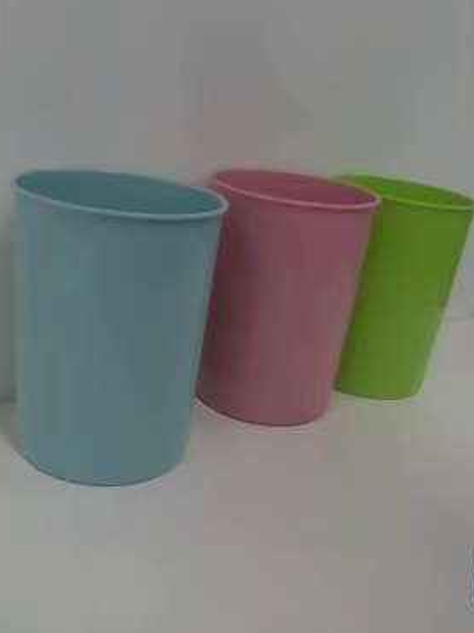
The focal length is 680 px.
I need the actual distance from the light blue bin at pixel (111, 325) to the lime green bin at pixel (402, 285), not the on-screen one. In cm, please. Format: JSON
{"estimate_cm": 34.7}

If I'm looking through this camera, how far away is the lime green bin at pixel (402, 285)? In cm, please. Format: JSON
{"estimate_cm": 71.1}

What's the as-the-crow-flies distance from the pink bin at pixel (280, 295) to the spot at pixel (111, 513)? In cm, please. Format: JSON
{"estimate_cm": 24.6}

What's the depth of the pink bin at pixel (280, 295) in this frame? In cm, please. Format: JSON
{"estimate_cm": 62.2}

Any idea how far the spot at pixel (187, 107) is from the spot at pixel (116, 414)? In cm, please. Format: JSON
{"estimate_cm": 31.0}

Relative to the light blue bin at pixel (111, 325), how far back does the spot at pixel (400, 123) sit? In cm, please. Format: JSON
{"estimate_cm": 35.1}

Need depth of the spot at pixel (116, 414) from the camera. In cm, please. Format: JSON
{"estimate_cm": 51.2}

